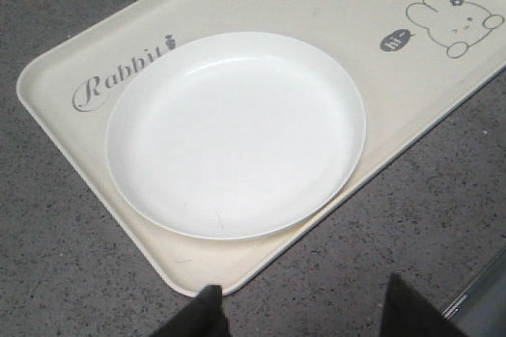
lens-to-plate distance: 0.355 meters
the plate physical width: 0.183 meters
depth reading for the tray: 0.382 meters
